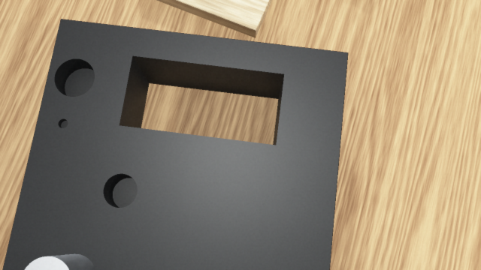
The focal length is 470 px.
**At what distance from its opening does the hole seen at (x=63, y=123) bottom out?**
approx. 0.005 meters

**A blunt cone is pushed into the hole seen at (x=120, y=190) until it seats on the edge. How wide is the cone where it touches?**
approx. 0.023 meters

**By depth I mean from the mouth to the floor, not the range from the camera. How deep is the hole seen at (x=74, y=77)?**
approx. 0.019 meters

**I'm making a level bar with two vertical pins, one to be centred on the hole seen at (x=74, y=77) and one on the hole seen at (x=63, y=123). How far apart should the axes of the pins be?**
approx. 0.034 meters

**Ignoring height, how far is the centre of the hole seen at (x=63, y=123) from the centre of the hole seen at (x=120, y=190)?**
approx. 0.062 meters

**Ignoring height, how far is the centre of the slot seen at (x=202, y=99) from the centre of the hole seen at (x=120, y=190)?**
approx. 0.082 meters

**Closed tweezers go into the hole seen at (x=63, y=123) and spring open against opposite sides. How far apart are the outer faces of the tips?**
approx. 0.007 meters

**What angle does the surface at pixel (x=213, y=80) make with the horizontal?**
approx. 90°

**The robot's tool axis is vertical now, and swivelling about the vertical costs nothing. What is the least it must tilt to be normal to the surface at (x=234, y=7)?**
approx. 0°

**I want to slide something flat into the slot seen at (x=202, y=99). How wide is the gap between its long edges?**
approx. 0.051 meters

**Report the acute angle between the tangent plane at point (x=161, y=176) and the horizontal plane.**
approx. 0°

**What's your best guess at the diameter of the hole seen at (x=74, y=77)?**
approx. 0.028 meters

